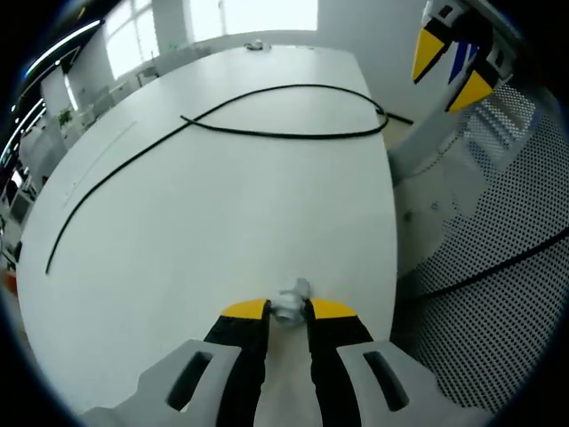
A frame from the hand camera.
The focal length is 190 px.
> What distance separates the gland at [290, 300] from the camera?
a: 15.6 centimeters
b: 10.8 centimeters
b: 10.8 centimeters
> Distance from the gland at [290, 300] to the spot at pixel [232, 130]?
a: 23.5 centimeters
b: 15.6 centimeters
a: 23.5 centimeters
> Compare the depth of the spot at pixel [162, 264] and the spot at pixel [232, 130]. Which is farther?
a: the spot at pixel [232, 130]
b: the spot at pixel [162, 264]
a: the spot at pixel [232, 130]
